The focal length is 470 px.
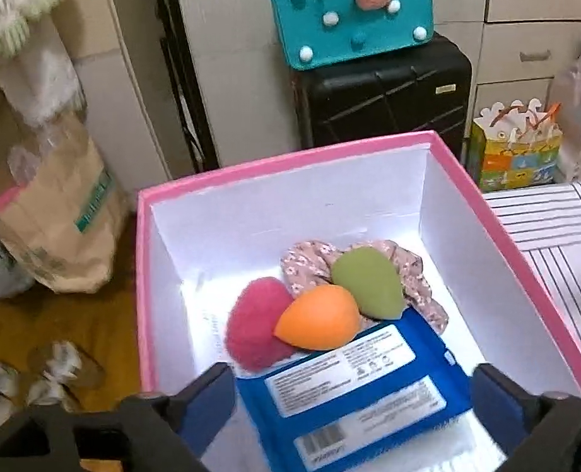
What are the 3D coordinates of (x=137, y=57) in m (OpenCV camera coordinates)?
(-0.396, -0.452, 1.100)

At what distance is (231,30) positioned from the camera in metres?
0.95

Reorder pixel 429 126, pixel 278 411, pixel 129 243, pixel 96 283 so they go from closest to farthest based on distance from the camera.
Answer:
pixel 278 411 < pixel 429 126 < pixel 96 283 < pixel 129 243

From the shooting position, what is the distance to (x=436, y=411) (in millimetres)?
257

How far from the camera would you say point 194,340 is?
344mm

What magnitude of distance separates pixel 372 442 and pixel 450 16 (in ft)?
3.43

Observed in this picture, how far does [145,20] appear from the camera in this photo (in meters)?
1.10

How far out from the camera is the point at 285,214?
1.112 feet

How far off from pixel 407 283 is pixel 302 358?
0.09 metres

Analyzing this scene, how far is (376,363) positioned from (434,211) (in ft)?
0.41

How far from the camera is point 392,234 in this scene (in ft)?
1.24

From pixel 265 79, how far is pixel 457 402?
931mm

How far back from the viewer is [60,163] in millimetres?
948

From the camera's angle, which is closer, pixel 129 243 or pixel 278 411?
pixel 278 411

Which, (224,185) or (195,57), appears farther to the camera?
(195,57)

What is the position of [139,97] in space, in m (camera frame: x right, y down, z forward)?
(-0.397, -0.358, 1.144)

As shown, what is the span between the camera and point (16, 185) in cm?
92.2

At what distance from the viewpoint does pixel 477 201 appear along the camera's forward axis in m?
0.27

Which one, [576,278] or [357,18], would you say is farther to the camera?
[357,18]

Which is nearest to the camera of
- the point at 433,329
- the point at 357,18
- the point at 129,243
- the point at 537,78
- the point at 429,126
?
the point at 433,329

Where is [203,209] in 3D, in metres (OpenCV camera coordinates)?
(-0.060, -0.018, 0.320)

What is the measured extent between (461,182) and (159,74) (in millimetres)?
1118

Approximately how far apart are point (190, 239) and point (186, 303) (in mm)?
56
